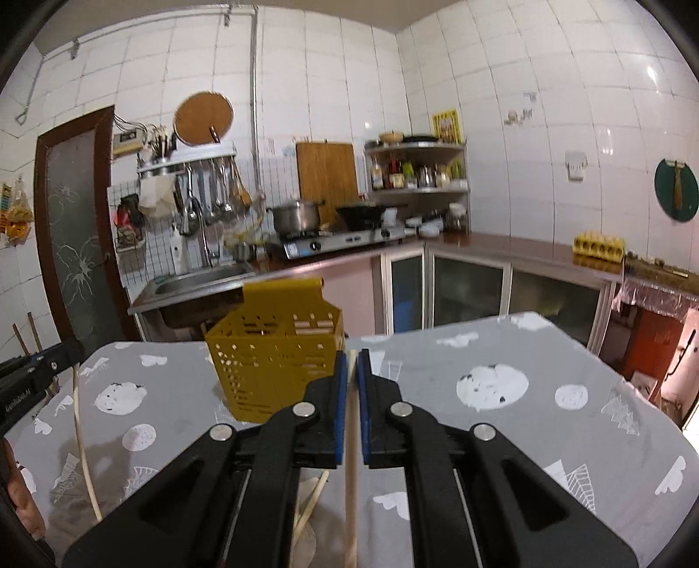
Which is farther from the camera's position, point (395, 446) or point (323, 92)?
point (323, 92)

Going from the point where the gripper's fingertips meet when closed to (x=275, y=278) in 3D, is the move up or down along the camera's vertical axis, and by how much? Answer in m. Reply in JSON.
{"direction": "up", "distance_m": 0.073}

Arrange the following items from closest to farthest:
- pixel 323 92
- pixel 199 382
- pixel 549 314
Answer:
pixel 199 382 → pixel 549 314 → pixel 323 92

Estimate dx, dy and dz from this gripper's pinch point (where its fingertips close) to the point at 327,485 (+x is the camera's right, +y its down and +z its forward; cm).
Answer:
(-2.4, 16.0, 8.4)

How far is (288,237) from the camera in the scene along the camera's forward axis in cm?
131.5

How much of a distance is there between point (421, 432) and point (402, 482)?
21.3 centimetres

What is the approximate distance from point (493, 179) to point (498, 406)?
174.4cm

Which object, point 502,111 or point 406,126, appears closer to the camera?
point 502,111

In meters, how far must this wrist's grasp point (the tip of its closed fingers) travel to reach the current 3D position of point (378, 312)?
1.379

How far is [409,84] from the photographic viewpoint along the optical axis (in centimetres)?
185.1

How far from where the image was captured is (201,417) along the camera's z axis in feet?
0.991

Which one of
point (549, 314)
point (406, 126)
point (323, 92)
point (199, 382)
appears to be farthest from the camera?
point (406, 126)

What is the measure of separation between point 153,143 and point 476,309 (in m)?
2.035

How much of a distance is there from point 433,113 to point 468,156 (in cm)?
50.7

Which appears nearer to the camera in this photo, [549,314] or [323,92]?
[549,314]

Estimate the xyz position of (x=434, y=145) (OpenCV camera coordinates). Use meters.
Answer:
(0.578, -0.970, 1.599)

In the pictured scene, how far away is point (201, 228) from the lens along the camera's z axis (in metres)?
1.281

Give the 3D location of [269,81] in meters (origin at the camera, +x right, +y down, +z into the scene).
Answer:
(-0.536, -1.359, 1.335)

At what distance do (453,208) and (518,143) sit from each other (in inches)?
27.12

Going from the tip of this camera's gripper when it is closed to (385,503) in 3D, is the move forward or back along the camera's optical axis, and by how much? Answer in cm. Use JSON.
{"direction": "forward", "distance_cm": 5.8}

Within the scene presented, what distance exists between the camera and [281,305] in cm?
33.3

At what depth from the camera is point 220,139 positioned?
1284mm

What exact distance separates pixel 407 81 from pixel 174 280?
2393 millimetres

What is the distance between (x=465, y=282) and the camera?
1377mm

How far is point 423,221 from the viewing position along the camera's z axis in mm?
1980

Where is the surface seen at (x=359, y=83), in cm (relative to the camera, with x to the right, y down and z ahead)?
(7.3, -160.1, 168.0)

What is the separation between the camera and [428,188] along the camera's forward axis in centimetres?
168.4
